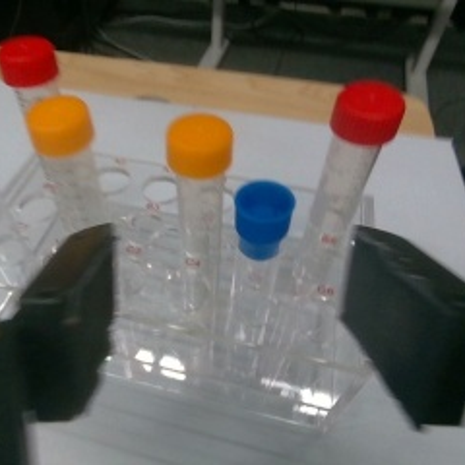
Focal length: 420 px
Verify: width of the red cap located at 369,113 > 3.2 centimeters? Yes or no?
No
